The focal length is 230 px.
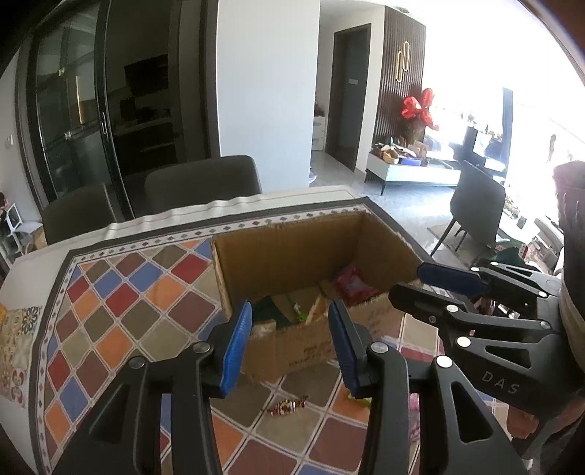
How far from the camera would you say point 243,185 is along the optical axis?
26.65 inches

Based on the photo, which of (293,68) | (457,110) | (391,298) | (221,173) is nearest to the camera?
(391,298)

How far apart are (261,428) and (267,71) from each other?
1.466m

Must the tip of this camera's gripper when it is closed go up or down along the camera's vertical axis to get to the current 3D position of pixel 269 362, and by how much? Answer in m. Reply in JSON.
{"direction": "down", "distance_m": 0.087}

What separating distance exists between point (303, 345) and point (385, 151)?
7.965ft

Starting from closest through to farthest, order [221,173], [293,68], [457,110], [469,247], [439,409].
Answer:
[439,409], [221,173], [293,68], [469,247], [457,110]

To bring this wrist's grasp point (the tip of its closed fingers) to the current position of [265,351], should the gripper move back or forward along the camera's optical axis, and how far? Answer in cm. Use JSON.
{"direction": "forward", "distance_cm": 6.4}

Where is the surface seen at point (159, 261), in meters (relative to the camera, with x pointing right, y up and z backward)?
(-0.289, -0.029, -0.441)

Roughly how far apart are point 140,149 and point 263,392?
11.258 feet

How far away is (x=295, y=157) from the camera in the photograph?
1.426 m

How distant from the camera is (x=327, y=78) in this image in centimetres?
273.2

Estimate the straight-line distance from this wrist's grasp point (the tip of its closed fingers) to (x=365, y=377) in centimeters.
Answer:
7.0

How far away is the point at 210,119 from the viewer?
107.8 cm

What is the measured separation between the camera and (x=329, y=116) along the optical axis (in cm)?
309.0

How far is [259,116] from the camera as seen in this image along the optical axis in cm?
116.2

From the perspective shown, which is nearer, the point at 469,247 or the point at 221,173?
the point at 221,173

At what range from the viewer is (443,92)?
1928mm

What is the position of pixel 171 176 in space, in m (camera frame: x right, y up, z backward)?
(-0.362, 0.221, -0.594)

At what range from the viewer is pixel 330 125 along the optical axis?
317.9 centimetres

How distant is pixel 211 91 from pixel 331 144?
2.810 m

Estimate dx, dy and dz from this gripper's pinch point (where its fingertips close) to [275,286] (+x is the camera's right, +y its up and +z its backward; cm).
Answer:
(-2.3, -2.8, -23.5)

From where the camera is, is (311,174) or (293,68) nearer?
(293,68)

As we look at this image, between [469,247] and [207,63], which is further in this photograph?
[469,247]

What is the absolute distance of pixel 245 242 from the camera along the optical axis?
288mm

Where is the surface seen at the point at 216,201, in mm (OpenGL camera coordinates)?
(-220, 139, -638)

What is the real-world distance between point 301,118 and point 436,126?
6.079 ft

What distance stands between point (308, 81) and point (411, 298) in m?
1.430
